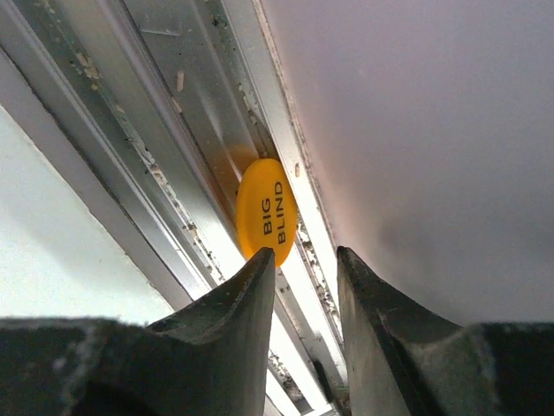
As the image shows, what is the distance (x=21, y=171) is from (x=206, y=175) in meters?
0.066

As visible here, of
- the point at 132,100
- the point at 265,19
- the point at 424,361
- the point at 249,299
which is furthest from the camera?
the point at 265,19

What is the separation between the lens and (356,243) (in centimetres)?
19.4

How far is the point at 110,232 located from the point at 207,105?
62mm

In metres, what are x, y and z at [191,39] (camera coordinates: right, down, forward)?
(-0.030, -0.059, 0.135)

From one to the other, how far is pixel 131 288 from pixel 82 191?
0.035 m

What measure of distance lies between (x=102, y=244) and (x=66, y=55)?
0.052 metres

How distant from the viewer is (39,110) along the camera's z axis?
0.102m

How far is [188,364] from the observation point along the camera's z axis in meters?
0.049

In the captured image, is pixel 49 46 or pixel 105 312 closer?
pixel 49 46

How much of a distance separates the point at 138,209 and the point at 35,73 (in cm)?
4.8

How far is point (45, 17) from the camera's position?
100mm

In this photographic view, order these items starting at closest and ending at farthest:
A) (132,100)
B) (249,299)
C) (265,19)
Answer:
(249,299) → (132,100) → (265,19)

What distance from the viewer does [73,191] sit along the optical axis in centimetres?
10.2

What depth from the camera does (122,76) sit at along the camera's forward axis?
0.111 meters

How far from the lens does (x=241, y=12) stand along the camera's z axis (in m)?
0.136

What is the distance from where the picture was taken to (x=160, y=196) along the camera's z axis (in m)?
0.136

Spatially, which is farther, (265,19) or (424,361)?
(265,19)

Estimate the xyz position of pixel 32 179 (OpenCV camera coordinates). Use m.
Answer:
(-0.060, -0.007, 0.098)

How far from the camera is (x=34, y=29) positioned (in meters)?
0.099

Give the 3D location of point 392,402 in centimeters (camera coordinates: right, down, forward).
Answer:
(1.9, 3.1, 5.9)

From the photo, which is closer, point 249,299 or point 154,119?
point 249,299

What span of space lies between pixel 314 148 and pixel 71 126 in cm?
9.4
